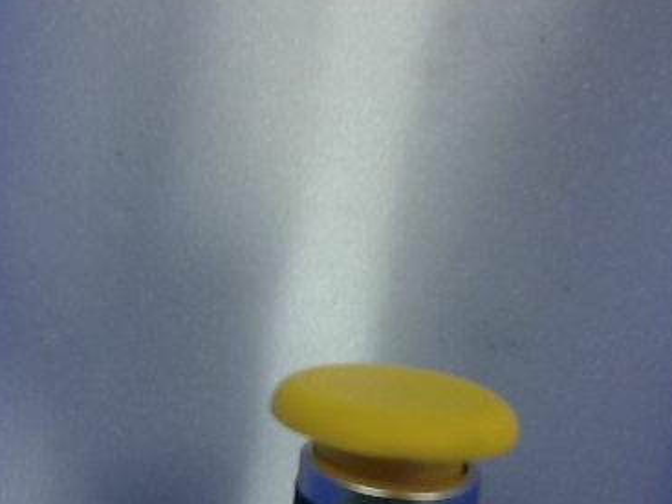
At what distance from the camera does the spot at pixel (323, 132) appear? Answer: 0.185 metres.
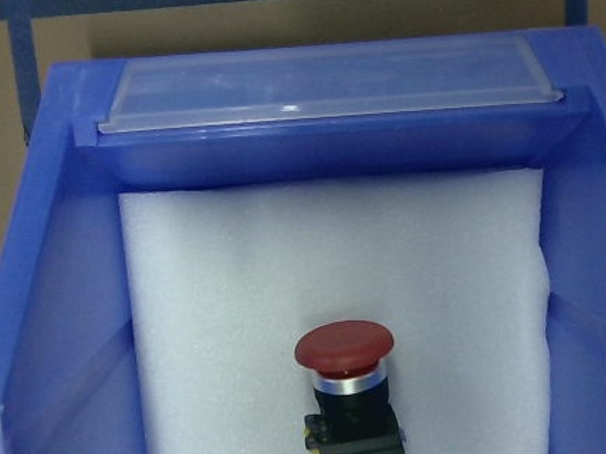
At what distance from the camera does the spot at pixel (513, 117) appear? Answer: 0.222 metres.
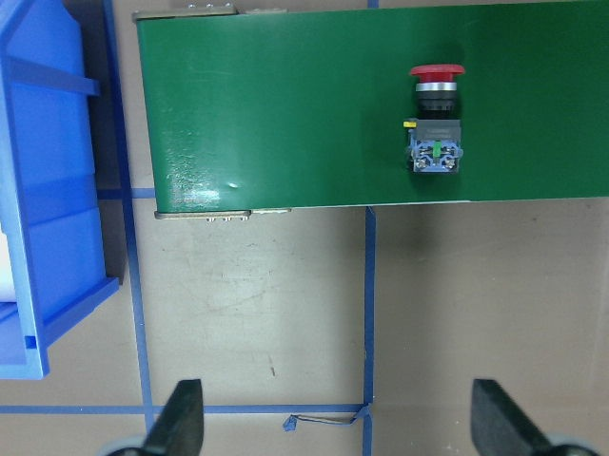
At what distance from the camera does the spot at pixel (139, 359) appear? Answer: 0.468 metres.
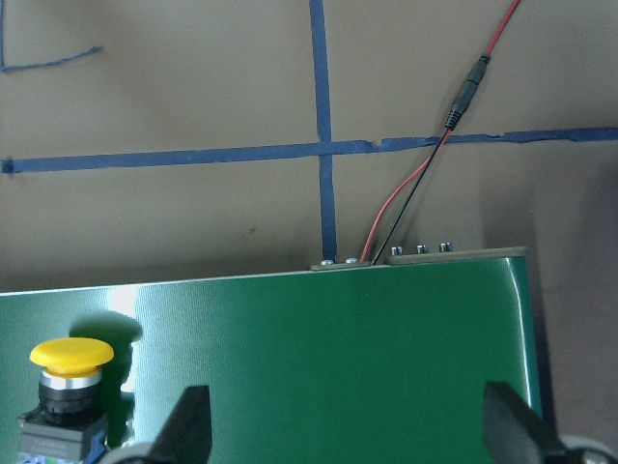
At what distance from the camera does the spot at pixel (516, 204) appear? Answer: 0.324 metres.
